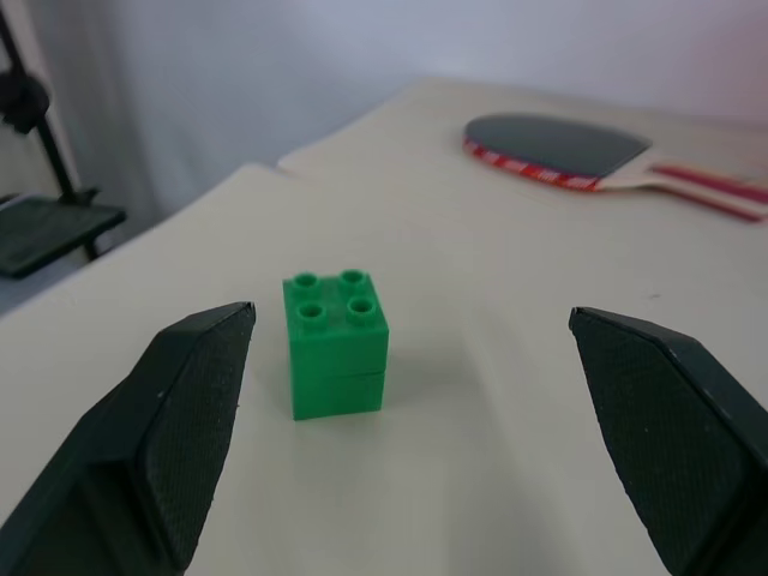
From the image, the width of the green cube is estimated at 2.9cm.
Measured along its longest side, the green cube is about 4.5cm.
